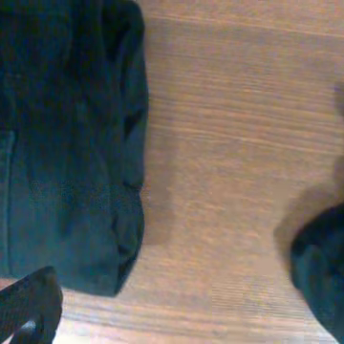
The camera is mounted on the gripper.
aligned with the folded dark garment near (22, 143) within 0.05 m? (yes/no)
No.

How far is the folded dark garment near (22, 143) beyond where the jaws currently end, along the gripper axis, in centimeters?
About 9.8 cm.

